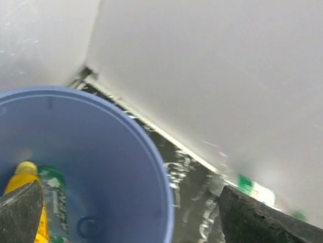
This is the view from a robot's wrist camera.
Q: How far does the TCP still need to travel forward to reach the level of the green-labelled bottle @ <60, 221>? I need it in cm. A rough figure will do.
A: 12
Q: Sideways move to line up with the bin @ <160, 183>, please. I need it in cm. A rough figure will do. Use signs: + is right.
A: 3
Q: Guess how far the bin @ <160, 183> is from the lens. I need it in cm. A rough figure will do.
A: 36
